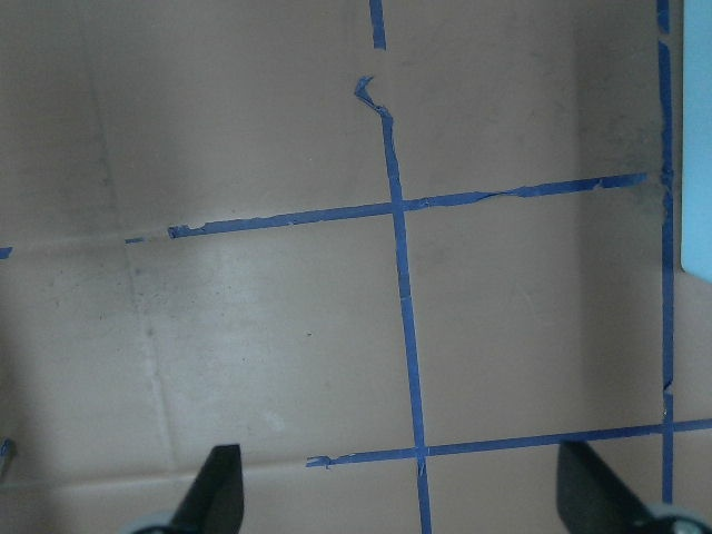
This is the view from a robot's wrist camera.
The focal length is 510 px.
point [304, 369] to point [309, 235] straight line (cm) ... 13.0
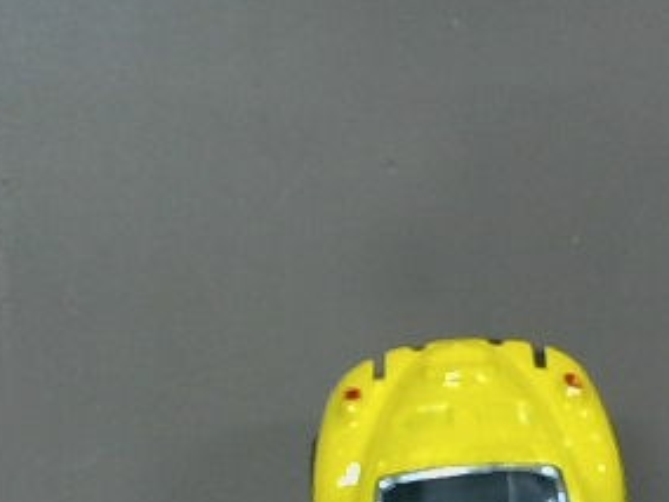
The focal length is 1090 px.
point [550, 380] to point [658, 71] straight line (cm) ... 7.1
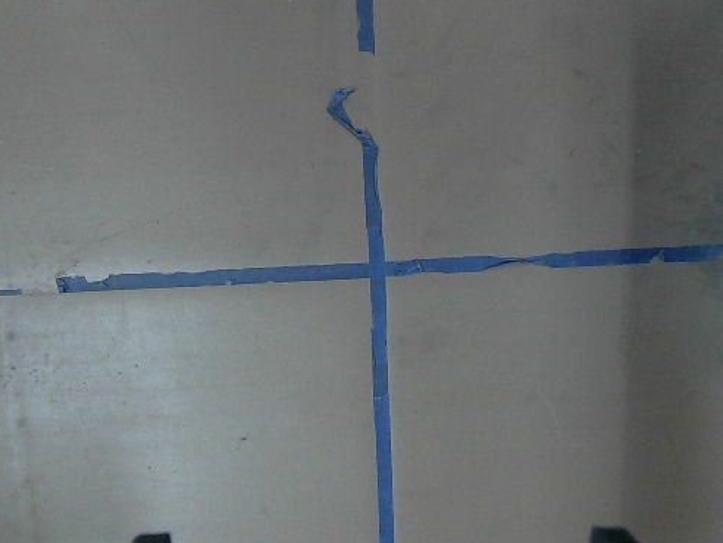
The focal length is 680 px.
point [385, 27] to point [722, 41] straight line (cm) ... 20.6
